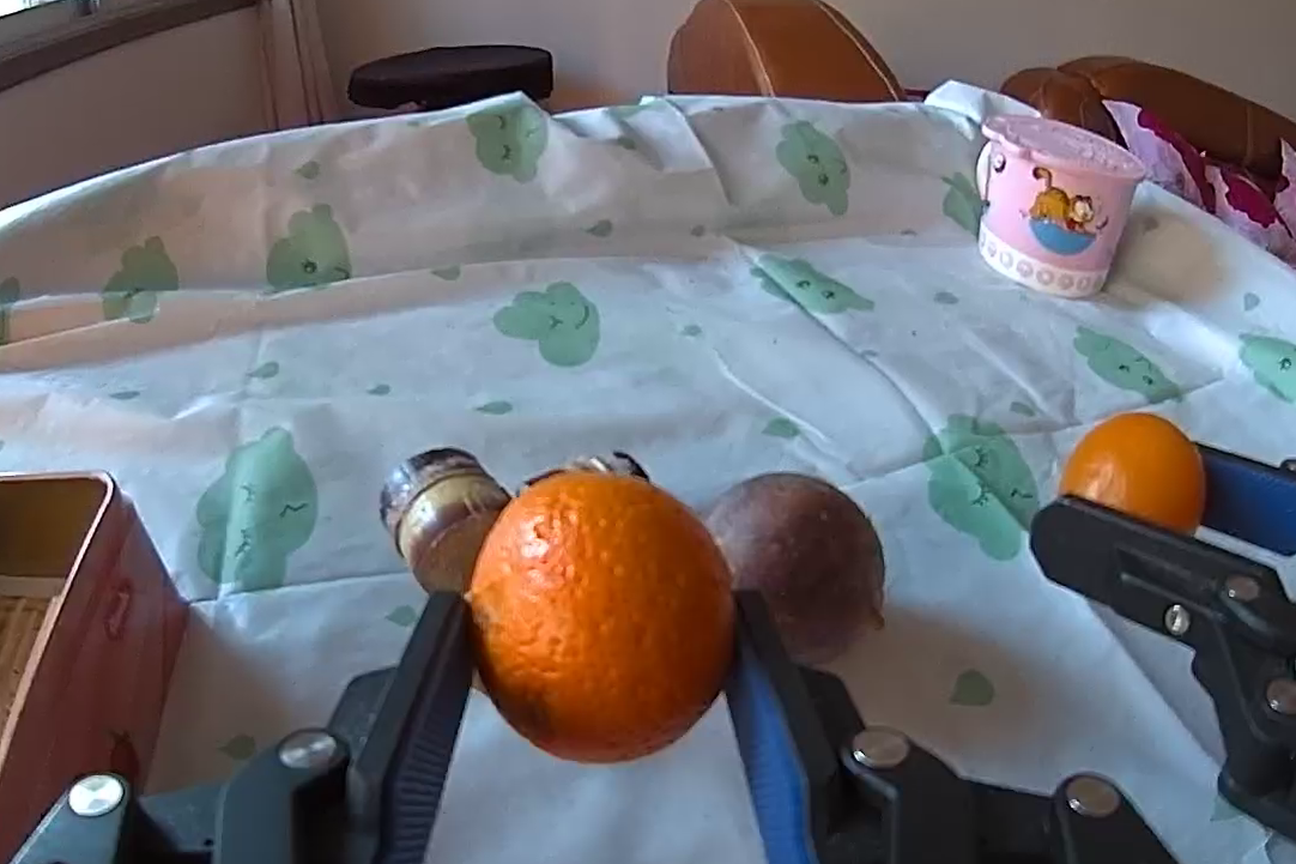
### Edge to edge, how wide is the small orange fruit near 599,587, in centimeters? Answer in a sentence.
For the small orange fruit near 599,587, the width is 3.8 cm.

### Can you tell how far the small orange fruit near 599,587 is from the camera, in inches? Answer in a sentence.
The range from the camera to the small orange fruit near 599,587 is 3.8 in.

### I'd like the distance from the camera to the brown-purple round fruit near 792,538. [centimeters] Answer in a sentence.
In this image, the depth of the brown-purple round fruit near 792,538 is roughly 15.1 cm.

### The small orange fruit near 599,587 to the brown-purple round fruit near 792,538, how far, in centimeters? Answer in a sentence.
The Euclidean distance from the small orange fruit near 599,587 to the brown-purple round fruit near 792,538 measures 6.8 cm.

